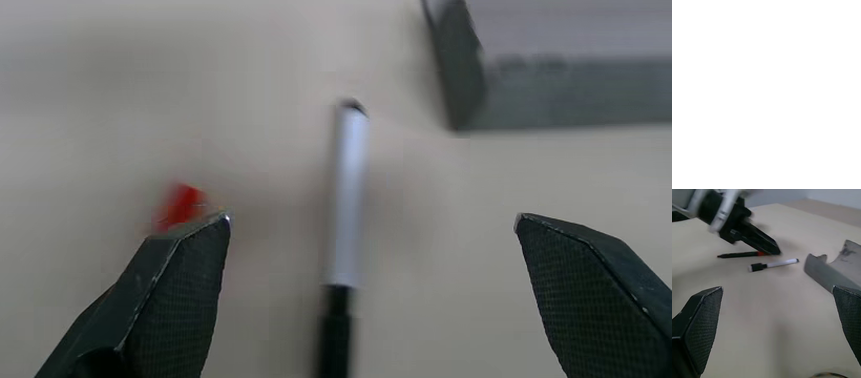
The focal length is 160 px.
Is the surface at [693, 362] or is the red-capped marker at [741, 255] the farther one from the camera? -> red-capped marker at [741, 255]
Is the surface at [785, 345] or is the surface at [708, 197] the farther one from the camera? -> surface at [708, 197]
Is the surface at [753, 272] or is the surface at [744, 211] the farther one from the camera? -> surface at [753, 272]
